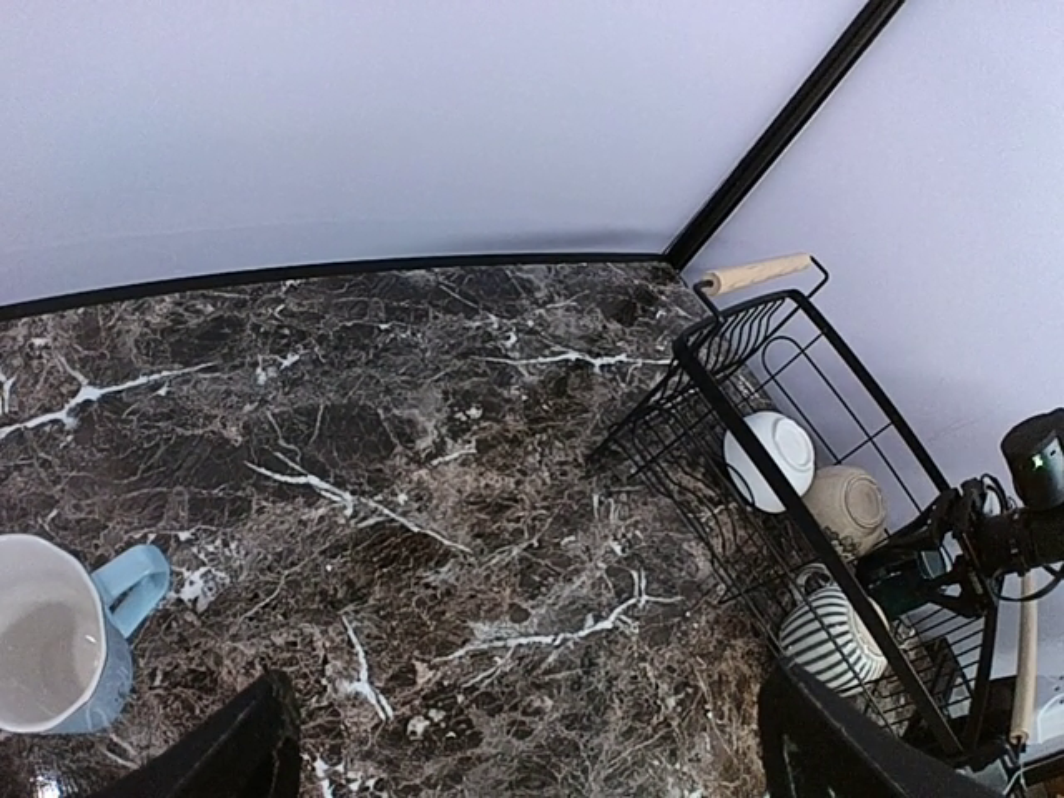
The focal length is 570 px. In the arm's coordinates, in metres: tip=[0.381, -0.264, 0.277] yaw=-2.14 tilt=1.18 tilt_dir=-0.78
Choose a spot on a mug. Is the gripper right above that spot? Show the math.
Mug: pixel (68, 619)
Spot straight below the gripper: (323, 764)
Error right in the image ≈ -0.160 m
Error up in the image ≈ 0.042 m
Image right, in the arm's axes = (cos(yaw), sin(yaw)) = (cos(-2.14), sin(-2.14)) = (-0.539, -0.842)
Image up, in the arm's axes = (-sin(yaw), cos(yaw)) = (0.842, -0.539)
Move = error right * image right + error up * image up = -0.160 * (-0.539, -0.842) + 0.042 * (0.842, -0.539) = (0.122, 0.112) m
Target = tip + move = (0.381, -0.264) + (0.122, 0.112) = (0.503, -0.152) m
Distance to move = sqrt(0.122^2 + 0.112^2) = 0.166 m
Lined up (within 0.02 m)? 0.166 >= 0.02, so no
